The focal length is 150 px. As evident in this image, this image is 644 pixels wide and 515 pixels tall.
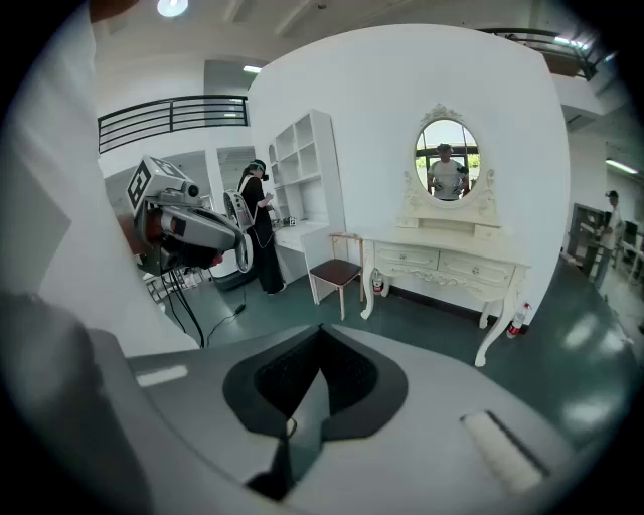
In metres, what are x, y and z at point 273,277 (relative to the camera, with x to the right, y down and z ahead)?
(-0.615, 0.283, 1.842)

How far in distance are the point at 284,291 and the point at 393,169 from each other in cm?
180.4

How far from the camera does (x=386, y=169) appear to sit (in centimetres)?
113.6

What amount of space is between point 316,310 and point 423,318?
3.401ft

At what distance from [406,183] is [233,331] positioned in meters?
2.137

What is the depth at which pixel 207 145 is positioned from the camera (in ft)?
6.666

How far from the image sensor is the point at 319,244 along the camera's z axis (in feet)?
4.908

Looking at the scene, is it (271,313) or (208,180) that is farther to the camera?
(208,180)

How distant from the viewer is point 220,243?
14.9 centimetres

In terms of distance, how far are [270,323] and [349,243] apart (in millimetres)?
1206

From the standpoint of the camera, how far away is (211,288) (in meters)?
2.240

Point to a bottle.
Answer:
(518, 322)

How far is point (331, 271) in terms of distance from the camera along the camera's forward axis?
4.504 ft

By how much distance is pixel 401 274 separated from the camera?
3.048 feet

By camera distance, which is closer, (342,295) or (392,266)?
(392,266)

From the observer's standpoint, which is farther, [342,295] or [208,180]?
[208,180]

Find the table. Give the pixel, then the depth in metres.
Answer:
(449, 262), 0.688 metres

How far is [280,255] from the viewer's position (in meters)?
1.899

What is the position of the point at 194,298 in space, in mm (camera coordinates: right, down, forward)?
(-2101, 721, 2025)
